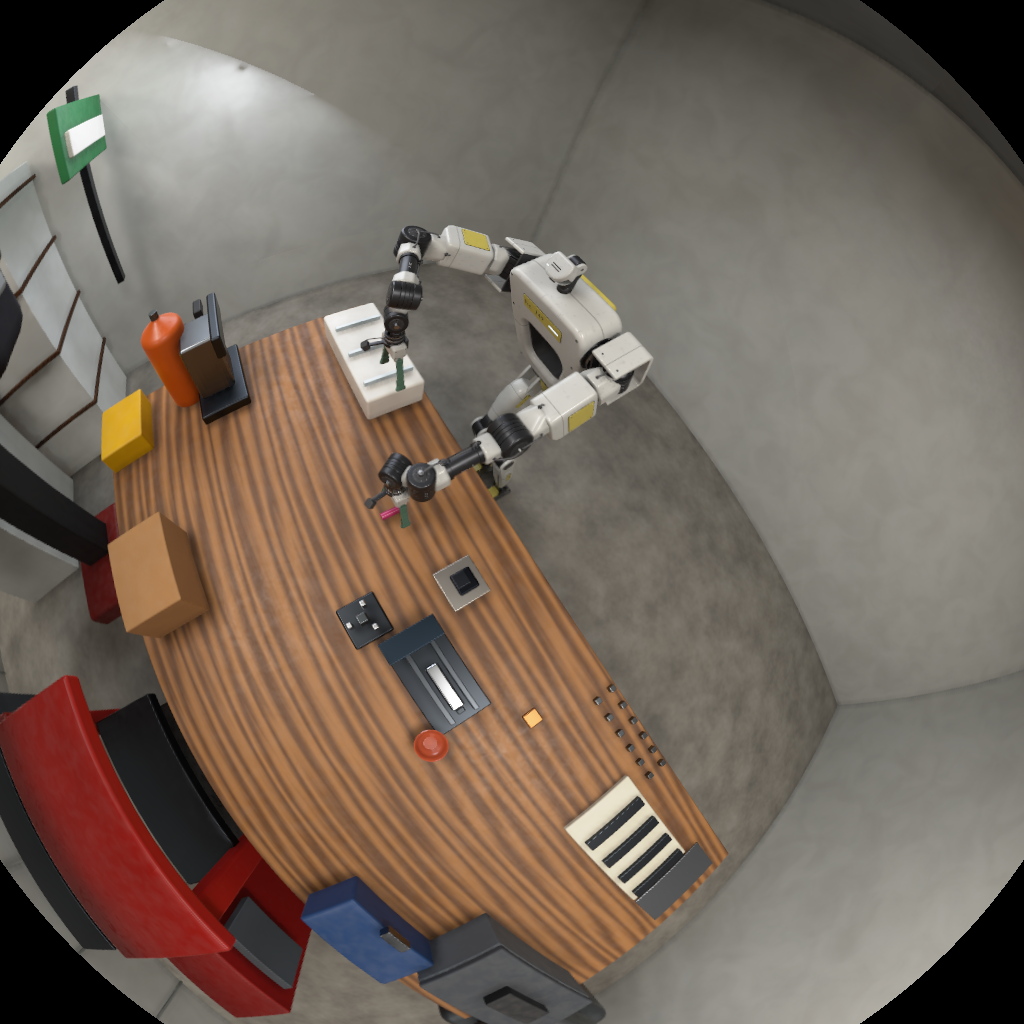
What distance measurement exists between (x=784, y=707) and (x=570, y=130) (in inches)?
220.39

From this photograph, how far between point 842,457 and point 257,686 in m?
3.57

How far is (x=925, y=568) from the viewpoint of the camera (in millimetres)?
1557

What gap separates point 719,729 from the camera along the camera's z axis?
2123 millimetres

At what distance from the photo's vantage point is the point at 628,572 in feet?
7.82

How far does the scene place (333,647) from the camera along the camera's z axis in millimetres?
999

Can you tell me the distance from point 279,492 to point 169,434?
2.089 feet

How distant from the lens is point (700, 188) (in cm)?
182.9

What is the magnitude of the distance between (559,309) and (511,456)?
18.47 inches

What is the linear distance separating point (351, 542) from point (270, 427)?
578 millimetres

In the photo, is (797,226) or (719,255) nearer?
(797,226)

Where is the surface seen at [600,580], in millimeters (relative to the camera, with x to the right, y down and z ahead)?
(563, 436, 2302)

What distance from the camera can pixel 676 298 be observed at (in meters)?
2.59

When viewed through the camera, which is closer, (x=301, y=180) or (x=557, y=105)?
(x=301, y=180)

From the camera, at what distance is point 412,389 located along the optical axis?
1.31 meters

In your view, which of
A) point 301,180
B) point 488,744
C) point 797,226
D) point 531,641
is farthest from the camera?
point 301,180

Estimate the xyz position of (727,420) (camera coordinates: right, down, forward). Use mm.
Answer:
(1850, -786, 2773)

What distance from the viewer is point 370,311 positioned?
4.518 feet

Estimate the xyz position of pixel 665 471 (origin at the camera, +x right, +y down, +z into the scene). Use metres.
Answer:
(1.243, -0.328, 2.837)

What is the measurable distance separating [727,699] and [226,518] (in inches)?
125.42

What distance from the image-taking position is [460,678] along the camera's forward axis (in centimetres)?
107.0

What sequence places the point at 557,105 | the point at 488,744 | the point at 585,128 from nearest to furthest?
the point at 488,744, the point at 557,105, the point at 585,128
